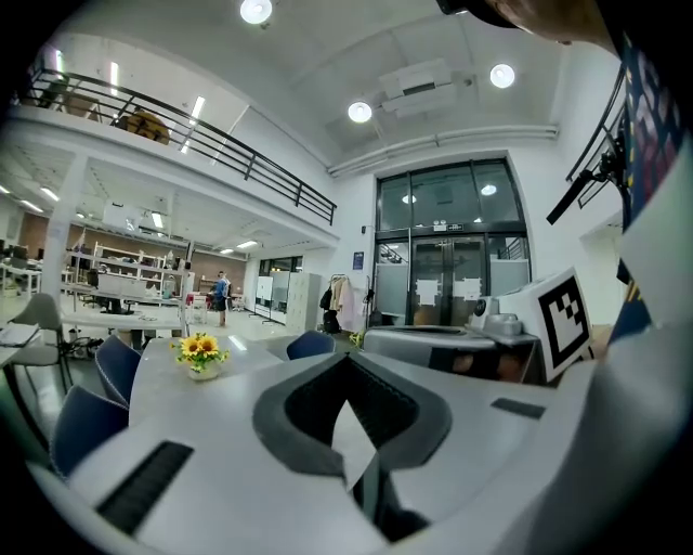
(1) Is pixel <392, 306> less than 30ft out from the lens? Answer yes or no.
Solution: Yes.
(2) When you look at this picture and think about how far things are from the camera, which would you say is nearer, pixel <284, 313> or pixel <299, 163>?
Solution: Pixel <299, 163>.
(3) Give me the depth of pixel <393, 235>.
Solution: 13.1ft.
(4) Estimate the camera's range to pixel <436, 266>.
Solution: 11.1ft.
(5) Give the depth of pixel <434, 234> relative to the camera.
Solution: 11.2ft.
